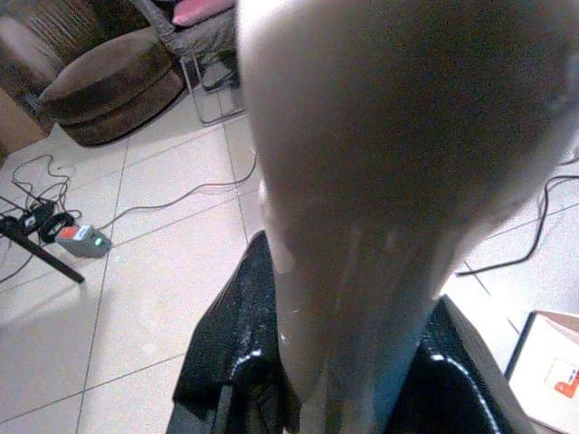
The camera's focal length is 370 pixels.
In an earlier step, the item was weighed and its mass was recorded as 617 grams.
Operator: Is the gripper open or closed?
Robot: Partly open, around an object.
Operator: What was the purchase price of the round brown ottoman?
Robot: The price of the ottoman cannot be determined from the photo.
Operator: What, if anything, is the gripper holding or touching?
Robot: It appears to be holding a large, smooth, pale object with a glossy surface.
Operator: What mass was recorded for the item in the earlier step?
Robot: 617 grams
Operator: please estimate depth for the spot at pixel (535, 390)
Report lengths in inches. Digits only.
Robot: 27.2
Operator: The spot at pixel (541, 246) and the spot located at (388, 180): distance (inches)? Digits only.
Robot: 39.5
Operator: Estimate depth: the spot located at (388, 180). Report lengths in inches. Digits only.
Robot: 2.2
